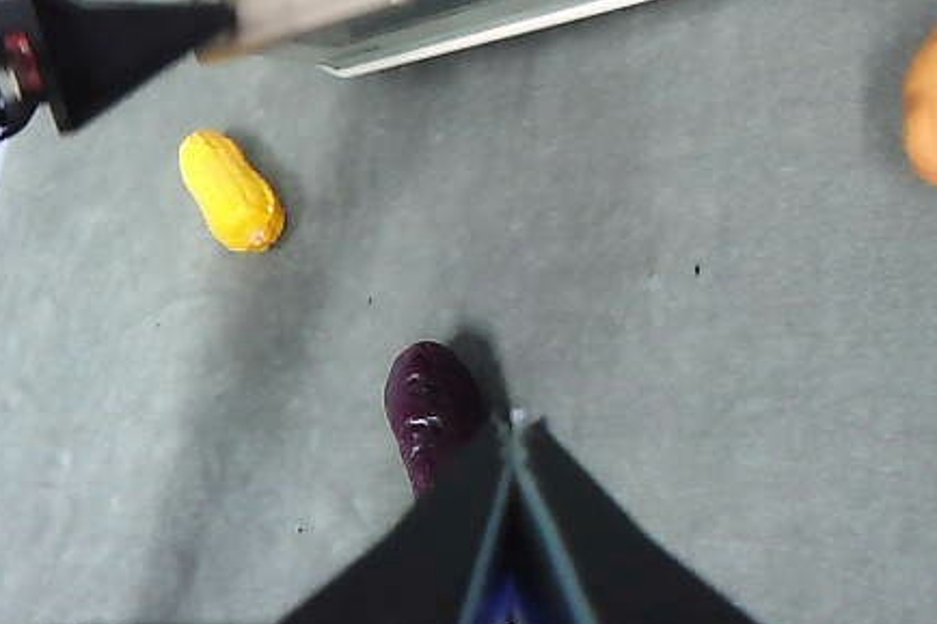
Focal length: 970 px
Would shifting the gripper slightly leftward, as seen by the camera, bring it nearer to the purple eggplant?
yes
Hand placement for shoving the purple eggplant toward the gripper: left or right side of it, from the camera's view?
left
